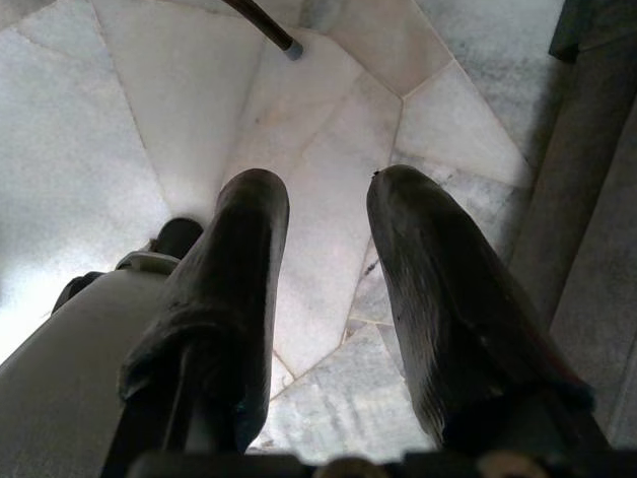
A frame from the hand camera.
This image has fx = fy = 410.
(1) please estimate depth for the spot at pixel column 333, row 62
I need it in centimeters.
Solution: 61.1
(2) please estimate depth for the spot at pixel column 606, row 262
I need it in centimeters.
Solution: 44.3
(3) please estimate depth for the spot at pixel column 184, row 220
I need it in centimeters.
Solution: 60.5
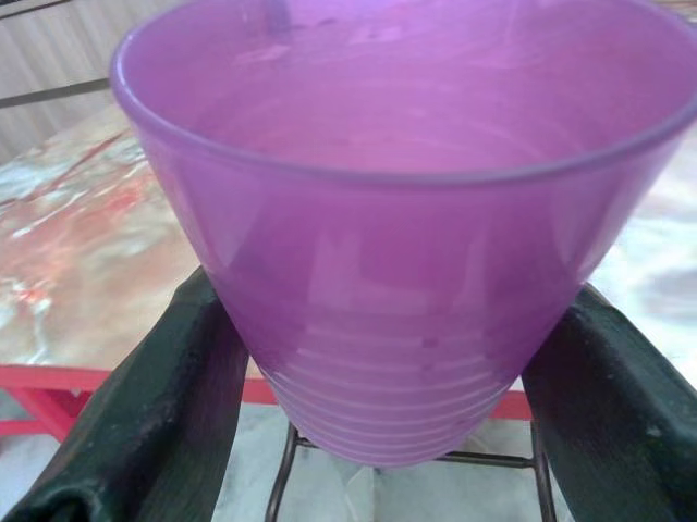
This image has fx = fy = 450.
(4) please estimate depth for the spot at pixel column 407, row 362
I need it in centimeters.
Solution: 6.0
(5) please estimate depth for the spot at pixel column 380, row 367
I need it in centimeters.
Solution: 6.1
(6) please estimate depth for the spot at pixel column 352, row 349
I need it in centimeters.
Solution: 5.9
